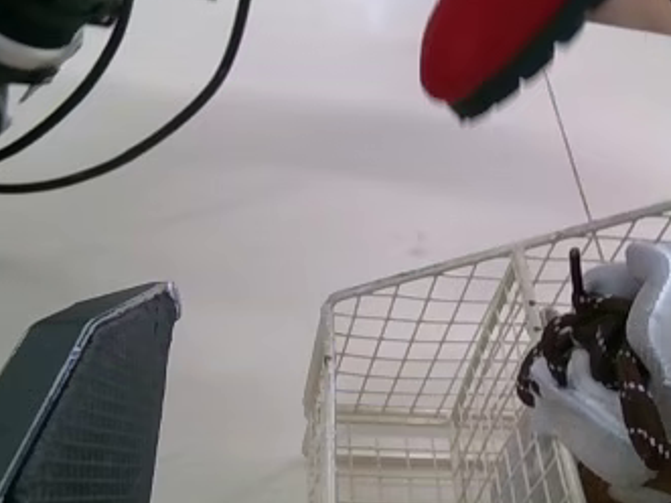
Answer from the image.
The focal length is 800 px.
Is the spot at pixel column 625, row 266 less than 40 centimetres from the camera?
Yes

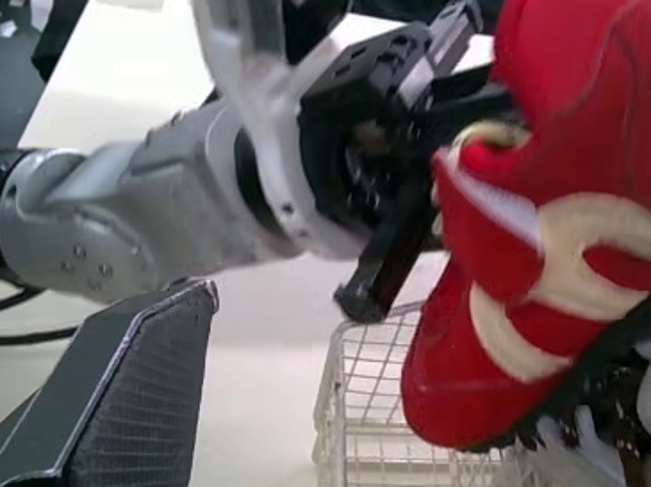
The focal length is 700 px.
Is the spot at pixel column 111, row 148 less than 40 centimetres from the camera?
Yes

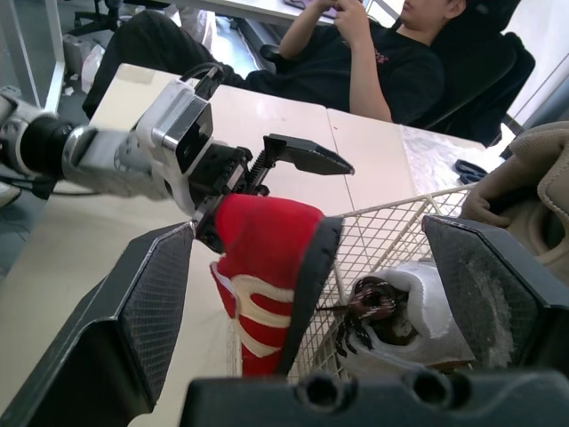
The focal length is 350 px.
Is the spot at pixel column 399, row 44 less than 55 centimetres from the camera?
No

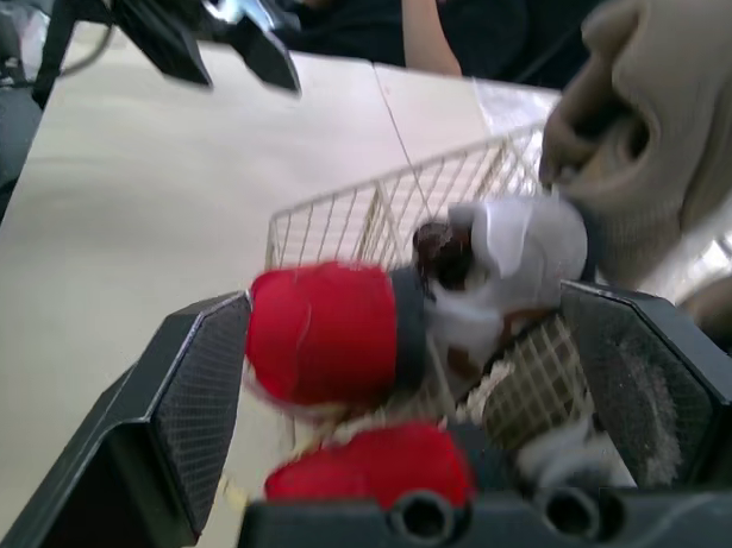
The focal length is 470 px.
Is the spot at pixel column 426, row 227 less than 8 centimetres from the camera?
No

